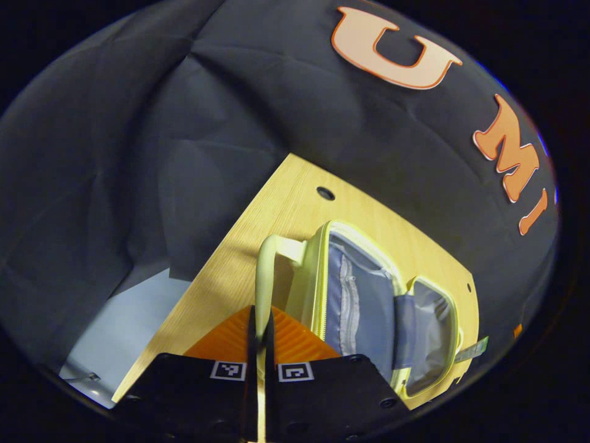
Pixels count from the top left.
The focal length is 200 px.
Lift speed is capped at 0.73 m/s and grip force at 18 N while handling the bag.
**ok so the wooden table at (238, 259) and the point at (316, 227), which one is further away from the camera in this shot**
the point at (316, 227)

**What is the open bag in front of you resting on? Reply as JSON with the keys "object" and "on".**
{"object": "open bag", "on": "wooden table"}

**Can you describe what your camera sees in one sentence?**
My gripper is at the handle of an open, yellow-trimmed bag on a wooden table, with dark cloth and large orange letters behind it.

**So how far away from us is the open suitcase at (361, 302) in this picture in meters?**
approx. 0.247 m

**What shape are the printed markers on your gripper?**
Square

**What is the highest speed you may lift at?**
0.73 m/s

